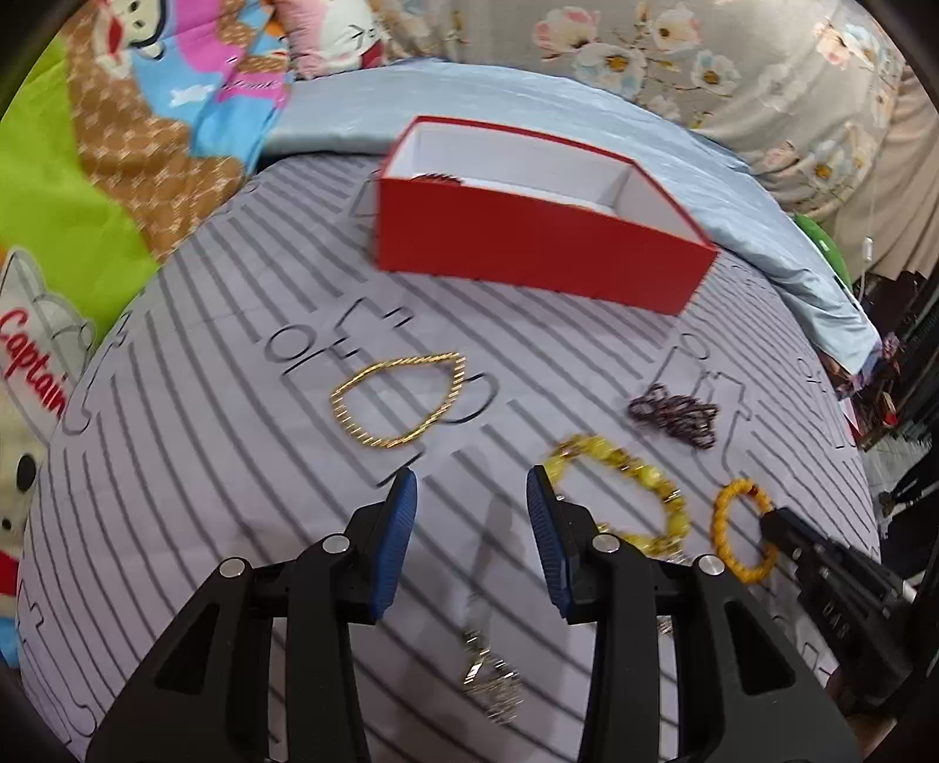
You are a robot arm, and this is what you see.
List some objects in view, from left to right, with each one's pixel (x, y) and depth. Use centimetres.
- light blue blanket: [362, 111], 34.6 cm
- gold chain bracelet: [457, 359], 18.1 cm
- red box: [458, 198], 17.7 cm
- silver jewelry: [489, 678], 10.1 cm
- gold chain bracelet: [678, 523], 14.4 cm
- gold chain bracelet: [748, 576], 13.1 cm

